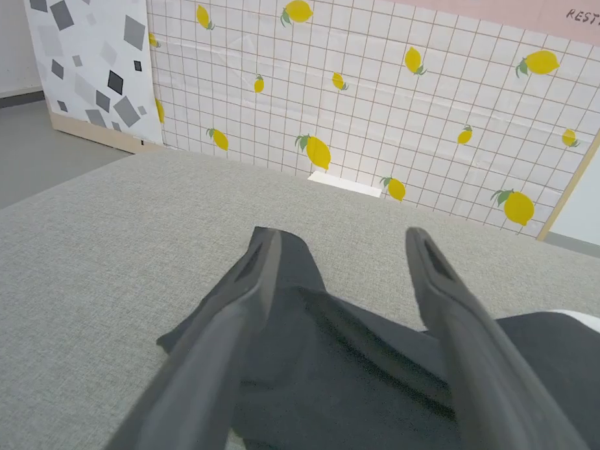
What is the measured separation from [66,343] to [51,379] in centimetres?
2.6

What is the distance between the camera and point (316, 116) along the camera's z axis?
2.892 feet

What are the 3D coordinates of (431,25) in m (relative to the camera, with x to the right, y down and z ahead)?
(0.291, -0.447, 0.676)

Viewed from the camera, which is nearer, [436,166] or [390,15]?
[390,15]

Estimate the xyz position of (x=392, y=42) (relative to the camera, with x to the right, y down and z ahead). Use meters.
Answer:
(0.214, -0.430, 0.723)

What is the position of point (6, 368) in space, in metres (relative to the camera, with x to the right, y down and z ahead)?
(-0.179, 0.088, 0.204)

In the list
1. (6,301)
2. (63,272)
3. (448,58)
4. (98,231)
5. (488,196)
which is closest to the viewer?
(6,301)

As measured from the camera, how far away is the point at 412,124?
796mm

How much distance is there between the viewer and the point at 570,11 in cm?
56.8

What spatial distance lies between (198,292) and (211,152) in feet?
2.909

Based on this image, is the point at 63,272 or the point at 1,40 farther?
the point at 1,40

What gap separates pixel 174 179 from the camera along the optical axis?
1.384 ft

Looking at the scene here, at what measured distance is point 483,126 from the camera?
73.3cm

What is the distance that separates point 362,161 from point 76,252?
0.736 metres

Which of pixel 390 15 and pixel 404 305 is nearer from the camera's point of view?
pixel 404 305

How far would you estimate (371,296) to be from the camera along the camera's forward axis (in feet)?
0.876

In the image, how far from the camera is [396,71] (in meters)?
0.750

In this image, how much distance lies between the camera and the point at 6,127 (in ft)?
4.200

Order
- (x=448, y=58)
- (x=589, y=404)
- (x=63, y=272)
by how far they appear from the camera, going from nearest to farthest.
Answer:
(x=589, y=404) < (x=63, y=272) < (x=448, y=58)

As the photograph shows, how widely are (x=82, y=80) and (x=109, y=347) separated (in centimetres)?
122.0

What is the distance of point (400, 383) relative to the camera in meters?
0.205

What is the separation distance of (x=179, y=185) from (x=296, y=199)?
146 mm

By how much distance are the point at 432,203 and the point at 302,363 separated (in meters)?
0.766
